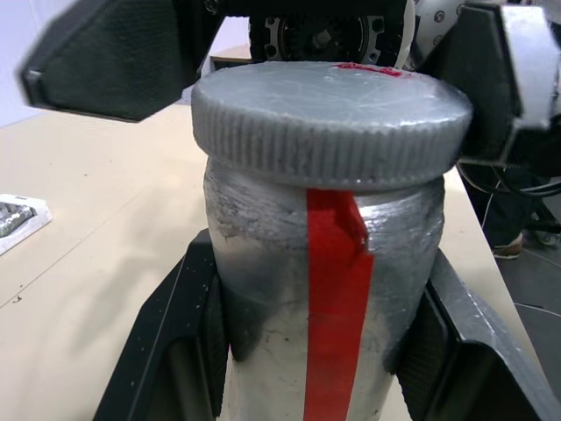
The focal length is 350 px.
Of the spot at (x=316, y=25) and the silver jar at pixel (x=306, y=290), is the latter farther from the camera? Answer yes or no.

No.

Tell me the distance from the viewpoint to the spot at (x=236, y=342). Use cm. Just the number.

7

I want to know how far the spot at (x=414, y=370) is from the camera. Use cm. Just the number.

7

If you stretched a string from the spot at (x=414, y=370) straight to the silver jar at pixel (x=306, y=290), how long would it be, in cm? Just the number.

3

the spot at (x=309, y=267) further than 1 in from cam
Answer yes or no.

Yes.

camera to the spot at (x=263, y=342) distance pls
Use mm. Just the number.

66

